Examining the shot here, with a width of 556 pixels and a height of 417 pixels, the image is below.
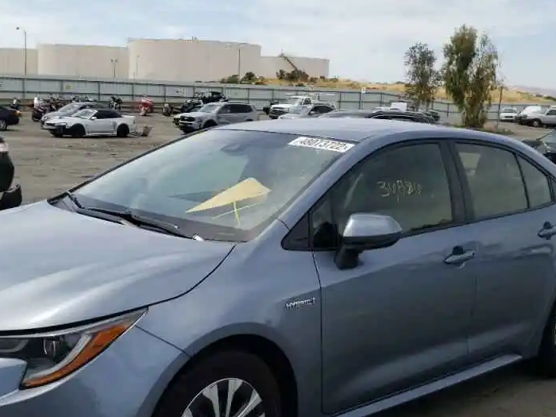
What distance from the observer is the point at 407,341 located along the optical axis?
4009mm

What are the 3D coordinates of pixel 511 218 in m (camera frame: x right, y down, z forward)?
(1.30, 0.06, 4.73)

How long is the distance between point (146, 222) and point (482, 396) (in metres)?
2.38

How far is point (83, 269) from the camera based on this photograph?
3.17 metres

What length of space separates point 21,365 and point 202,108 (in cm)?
4054

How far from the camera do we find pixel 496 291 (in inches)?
179

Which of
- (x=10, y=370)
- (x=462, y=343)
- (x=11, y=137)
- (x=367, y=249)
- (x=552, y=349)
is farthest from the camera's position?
(x=11, y=137)

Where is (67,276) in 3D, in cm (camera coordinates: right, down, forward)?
(-80, 26, 313)

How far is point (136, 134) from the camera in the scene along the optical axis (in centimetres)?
3863

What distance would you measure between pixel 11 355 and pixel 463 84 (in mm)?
58516

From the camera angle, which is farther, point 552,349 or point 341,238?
point 552,349

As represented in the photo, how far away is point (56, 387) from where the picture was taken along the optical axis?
2.80 metres

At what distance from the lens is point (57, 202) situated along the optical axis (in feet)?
14.3

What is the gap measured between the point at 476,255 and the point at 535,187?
952 mm

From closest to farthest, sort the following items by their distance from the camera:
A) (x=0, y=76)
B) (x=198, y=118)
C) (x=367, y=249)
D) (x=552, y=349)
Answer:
(x=367, y=249)
(x=552, y=349)
(x=198, y=118)
(x=0, y=76)

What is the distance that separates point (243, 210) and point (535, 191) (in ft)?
7.00

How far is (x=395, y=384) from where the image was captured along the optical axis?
3989 mm

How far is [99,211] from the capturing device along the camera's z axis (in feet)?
13.2

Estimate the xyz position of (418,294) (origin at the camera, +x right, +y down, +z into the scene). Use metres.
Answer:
(0.67, 0.41, 4.02)

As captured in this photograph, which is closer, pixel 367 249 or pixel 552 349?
pixel 367 249

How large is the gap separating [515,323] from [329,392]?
156 centimetres

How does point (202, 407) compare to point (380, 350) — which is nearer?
point (202, 407)

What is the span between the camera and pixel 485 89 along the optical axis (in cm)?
5883
